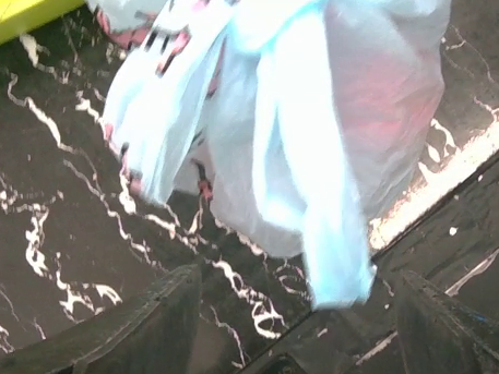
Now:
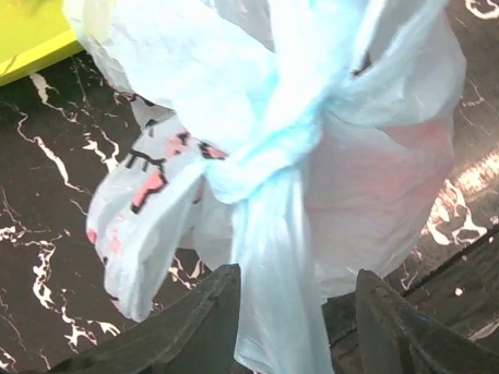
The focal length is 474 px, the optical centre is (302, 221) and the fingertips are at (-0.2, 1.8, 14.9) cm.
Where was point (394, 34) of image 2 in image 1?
out of view
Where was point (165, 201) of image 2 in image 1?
[190, 55]
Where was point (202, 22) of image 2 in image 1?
out of view
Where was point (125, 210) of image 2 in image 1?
[146, 82]
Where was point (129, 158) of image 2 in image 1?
[144, 43]
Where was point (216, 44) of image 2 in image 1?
out of view
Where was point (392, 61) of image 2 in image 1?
out of view
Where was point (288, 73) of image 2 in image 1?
out of view
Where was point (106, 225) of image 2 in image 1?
[126, 107]
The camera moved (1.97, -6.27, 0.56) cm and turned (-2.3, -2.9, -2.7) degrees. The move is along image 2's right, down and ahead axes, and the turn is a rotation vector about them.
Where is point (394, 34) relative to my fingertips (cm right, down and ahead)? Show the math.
Same point in image 1: out of view, so can't triangulate
Depth ≈ 16.9 cm
Right of the camera = (x − centre x) × depth / focal length = (394 − 302) × 16.9 / 474 = 3.3 cm
Down from the camera = (y − centre y) × depth / focal length = (34 − 221) × 16.9 / 474 = -6.7 cm
Offset = (right, down, depth) − fingertips = (3.3, -6.7, 16.9) − (-0.2, 1.8, 14.9) = (3.5, -8.5, 2.0) cm
Between the fingers? no
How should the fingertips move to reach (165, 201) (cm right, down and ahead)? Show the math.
Same point in image 1: (190, 55)
Lens distortion: small
Without the rotation = (190, 55) rotated by (2.3, 2.9, 2.7) degrees = (222, 31)
Shift in y = 31 − 201 = -170 px
Pixels from centre = 31 − 221 = -190 px
Depth = (focal length × move down − pixels from centre × move ahead) / shift = (474 × (-6.27) − (-190) × 0.56) / (-170) = (-2971.98 − (-106.4)) / (-170) = -2865.58 / (-170) = 16.9 cm
Right of the camera = (x − centre x) × depth / focal length = (165 − 302) × 16.9 / 474 = -4.9 cm
Down from the camera = (y − centre y) × depth / focal length = (201 − 221) × 16.9 / 474 = -0.7 cm
Offset = (right, down, depth) − fingertips = (-4.9, -0.7, 16.9) − (-0.2, 1.8, 14.9) = (-4.7, -2.5, 2.0) cm
Between the fingers? no
